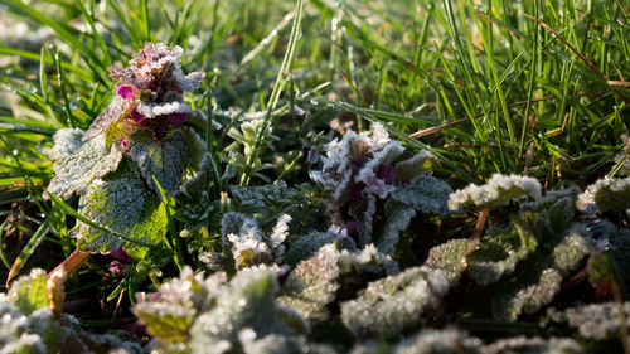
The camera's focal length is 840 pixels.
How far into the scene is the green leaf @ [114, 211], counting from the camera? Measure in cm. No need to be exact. 25 cm
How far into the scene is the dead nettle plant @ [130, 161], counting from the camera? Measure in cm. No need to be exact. 25 cm
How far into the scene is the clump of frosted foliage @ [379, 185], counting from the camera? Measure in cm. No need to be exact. 24 cm
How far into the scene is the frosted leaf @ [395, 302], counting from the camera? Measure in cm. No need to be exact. 20 cm
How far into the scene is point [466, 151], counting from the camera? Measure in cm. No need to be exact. 27 cm
